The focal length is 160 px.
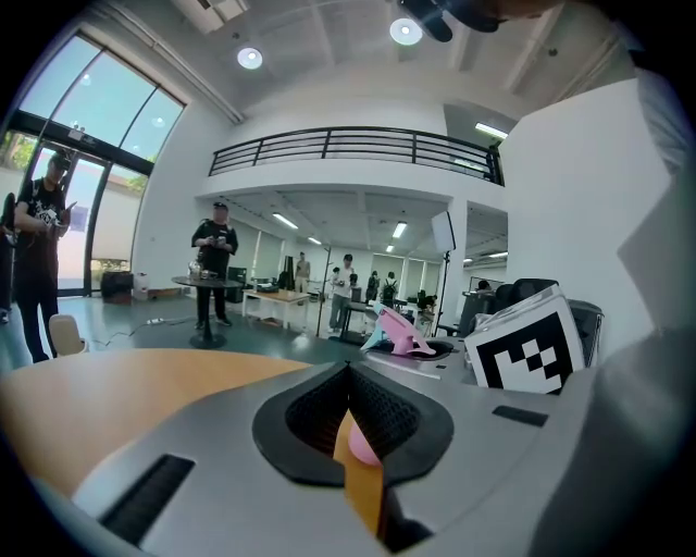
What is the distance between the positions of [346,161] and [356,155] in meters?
0.341

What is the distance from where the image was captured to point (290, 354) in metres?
1.742

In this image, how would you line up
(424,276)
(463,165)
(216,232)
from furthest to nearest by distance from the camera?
1. (424,276)
2. (463,165)
3. (216,232)

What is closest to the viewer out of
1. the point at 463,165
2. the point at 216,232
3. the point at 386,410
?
the point at 386,410

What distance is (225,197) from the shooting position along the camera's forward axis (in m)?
3.257

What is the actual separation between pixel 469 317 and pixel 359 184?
2096 mm

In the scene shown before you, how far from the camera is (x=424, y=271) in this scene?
17.548ft

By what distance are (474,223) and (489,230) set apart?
1.463 ft

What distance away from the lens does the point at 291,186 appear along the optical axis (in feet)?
7.509

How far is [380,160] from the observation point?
1987mm

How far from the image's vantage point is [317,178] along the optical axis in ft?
7.025

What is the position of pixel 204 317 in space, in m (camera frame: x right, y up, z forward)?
(-1.582, -0.401, 1.453)

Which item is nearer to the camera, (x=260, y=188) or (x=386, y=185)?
(x=386, y=185)

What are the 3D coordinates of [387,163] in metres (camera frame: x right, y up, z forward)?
(0.543, 1.629, 1.972)

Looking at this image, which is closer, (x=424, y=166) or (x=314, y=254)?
(x=424, y=166)

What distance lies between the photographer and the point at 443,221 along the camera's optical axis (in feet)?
4.616

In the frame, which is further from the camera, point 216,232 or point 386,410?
point 216,232

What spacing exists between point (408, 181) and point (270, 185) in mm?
2101

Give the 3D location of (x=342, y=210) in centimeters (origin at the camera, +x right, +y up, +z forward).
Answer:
(-14.9, 159.7, 355.6)

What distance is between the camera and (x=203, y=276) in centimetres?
153.0

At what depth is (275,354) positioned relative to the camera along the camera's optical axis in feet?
5.405

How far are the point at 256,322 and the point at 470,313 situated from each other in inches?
117.67

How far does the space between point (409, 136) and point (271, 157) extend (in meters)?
2.416
